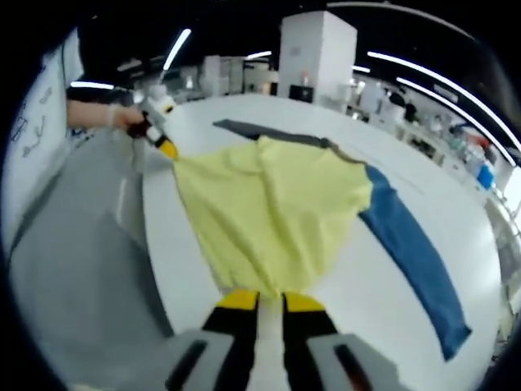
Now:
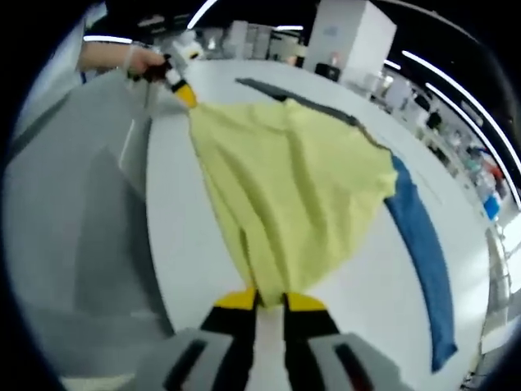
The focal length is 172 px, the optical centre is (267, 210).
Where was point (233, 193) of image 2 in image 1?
[218, 239]
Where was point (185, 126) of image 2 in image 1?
[172, 180]
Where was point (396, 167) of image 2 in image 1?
[371, 178]
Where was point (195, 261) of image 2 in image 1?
[194, 297]
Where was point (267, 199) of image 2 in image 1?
[246, 239]
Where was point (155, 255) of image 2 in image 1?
[162, 295]
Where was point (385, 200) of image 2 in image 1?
[359, 213]
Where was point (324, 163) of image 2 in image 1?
[295, 195]
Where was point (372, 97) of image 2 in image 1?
[349, 107]
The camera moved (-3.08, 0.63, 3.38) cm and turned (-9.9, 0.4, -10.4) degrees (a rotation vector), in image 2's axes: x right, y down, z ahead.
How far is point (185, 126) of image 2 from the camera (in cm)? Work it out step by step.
Same point in image 1: (172, 180)
Lens distortion: too large to triangulate
Depth by eye: about 25.0 cm
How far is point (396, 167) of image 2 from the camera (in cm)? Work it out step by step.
Same point in image 1: (371, 178)
Lens distortion: too large to triangulate
Depth by eye: about 28.6 cm
